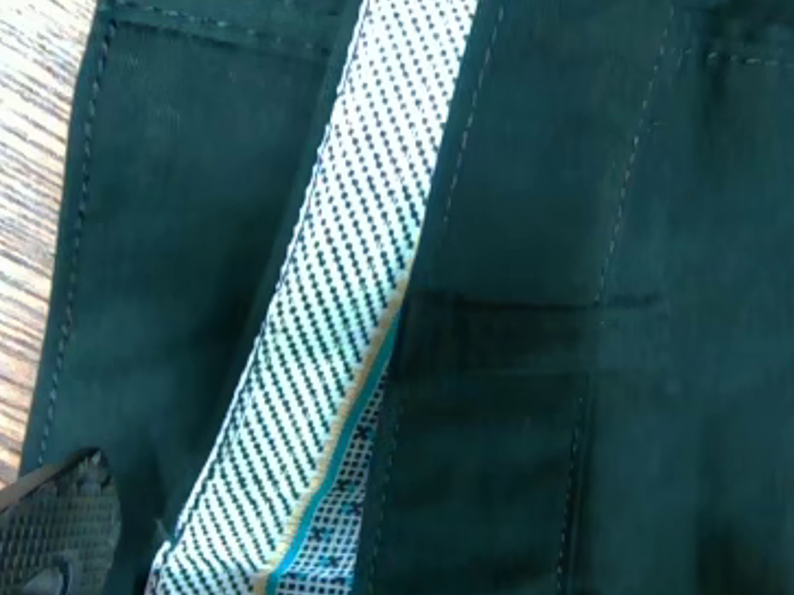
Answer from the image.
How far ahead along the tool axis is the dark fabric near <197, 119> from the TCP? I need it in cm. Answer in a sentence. The fingertips would draw level with the dark fabric near <197, 119> after a forward move of 4.0 cm.
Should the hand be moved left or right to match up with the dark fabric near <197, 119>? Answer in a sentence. To line up with the dark fabric near <197, 119>, the gripper must shift left.
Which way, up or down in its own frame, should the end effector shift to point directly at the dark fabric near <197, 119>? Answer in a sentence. To aim directly at the dark fabric near <197, 119>, the end effector must shift, in its own frame, up.
